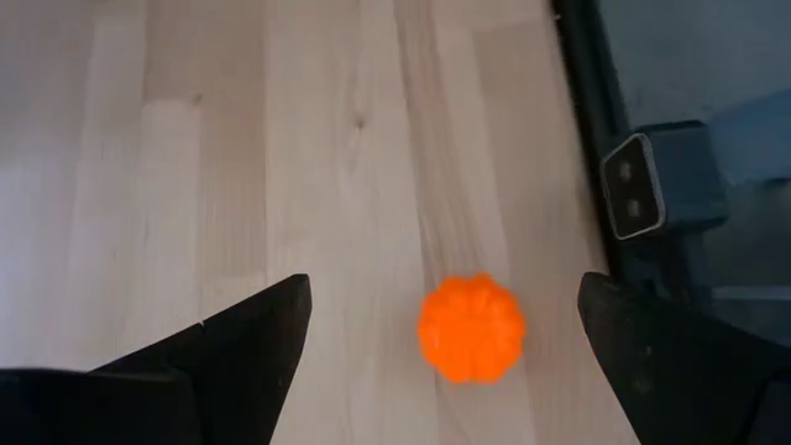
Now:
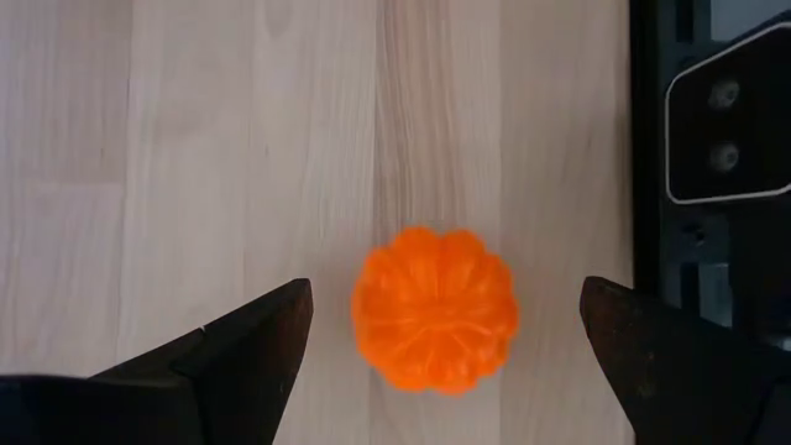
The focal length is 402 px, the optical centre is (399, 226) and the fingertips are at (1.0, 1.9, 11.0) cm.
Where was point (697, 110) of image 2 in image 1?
[616, 181]
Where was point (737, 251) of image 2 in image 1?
[666, 265]
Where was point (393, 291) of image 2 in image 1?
[441, 315]
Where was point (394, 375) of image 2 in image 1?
[447, 370]
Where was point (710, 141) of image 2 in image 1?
[625, 198]
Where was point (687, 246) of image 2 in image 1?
[642, 267]
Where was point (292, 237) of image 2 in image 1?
[374, 294]
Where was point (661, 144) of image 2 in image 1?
[607, 202]
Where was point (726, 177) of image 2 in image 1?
[638, 219]
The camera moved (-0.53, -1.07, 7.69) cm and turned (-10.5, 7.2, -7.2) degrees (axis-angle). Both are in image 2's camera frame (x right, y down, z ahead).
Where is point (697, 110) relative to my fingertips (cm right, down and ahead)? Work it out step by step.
Same point in image 1: (616, 181)
Lens distortion: small
With the camera's turn undone = (616, 181) rotated by (10.5, -7.2, 7.2) degrees = (568, 133)
Parallax in x = 568 - 697 = -129 px
Pixels from centre = 568 - 399 = 169 px
Depth = (focal length * move right - pixels from centre * move ahead) / parallax = (402 * (-0.53) - 169 * 7.69) / (-129) = (-213.06 - 1299.61) / (-129) = -1512.67 / (-129) = 11.7 cm
Right of the camera = (x - centre x) * depth / focal length = (697 - 399) * 11.7 / 402 = 8.7 cm
Down from the camera = (y - centre y) * depth / focal length = (110 - 226) * 11.7 / 402 = -3.4 cm
Offset = (right, down, depth) - fingertips = (8.7, -3.4, 11.7) - (1.0, 1.9, 11.0) = (7.7, -5.3, 0.7) cm
If I closed now, would that point be between the fingertips? no
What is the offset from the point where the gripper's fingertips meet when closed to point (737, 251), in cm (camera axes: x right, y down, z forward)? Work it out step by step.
Same point in image 1: (666, 265)
Lens distortion: small
With the camera's turn undone = (666, 265) rotated by (10.5, -7.2, 7.2) degrees = (595, 219)
Parallax in x = 595 - 737 = -142 px
Pixels from centre = 595 - 399 = 196 px
Depth = (focal length * move right - pixels from centre * move ahead) / parallax = (402 * (-0.53) - 196 * 7.69) / (-142) = (-213.06 - 1507.24) / (-142) = -1720.3 / (-142) = 12.1 cm
Right of the camera = (x - centre x) * depth / focal length = (737 - 399) * 12.1 / 402 = 10.2 cm
Down from the camera = (y - centre y) * depth / focal length = (251 - 226) * 12.1 / 402 = 0.8 cm
Offset = (right, down, depth) - fingertips = (10.2, 0.8, 12.1) - (1.0, 1.9, 11.0) = (9.2, -1.1, 1.1) cm
If I closed now, would that point be between the fingertips? no
